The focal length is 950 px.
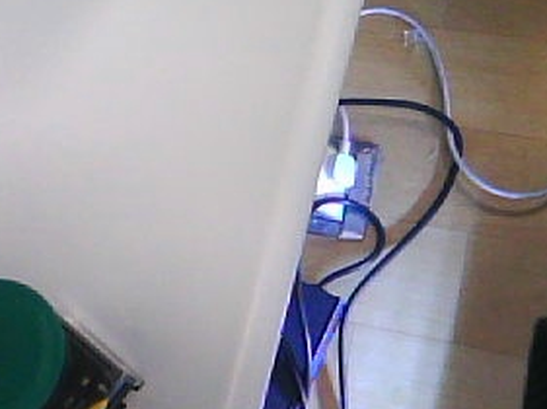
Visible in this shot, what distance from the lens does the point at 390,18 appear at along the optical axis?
3.781ft

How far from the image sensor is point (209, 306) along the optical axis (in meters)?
0.31

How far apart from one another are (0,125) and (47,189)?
0.105ft

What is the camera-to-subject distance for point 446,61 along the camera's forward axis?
1.12 metres

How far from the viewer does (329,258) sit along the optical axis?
1.08 m

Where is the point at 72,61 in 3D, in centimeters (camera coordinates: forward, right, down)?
(34.4, -7.3, -5.2)

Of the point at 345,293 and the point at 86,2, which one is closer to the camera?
the point at 86,2

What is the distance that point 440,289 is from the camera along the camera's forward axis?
105.5 cm

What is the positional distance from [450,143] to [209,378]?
0.83 m

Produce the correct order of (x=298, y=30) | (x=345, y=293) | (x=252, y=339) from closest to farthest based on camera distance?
(x=252, y=339), (x=298, y=30), (x=345, y=293)

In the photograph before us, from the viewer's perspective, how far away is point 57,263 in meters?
0.32

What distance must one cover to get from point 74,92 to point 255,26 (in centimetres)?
6.9

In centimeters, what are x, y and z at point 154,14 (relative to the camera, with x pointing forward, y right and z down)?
(34.4, -4.3, -6.9)

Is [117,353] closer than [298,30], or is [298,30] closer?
[117,353]

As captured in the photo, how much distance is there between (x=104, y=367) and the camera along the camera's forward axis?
0.909ft

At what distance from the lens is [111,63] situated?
1.119 feet

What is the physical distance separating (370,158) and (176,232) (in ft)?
2.60

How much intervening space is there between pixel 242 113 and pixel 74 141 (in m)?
0.06

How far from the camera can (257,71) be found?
1.087ft

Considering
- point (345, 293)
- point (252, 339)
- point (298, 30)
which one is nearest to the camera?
point (252, 339)

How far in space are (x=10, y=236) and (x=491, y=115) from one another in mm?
849

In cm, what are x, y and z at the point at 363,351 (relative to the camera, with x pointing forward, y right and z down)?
(104.9, 9.7, 15.9)

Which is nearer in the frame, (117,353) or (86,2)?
(117,353)
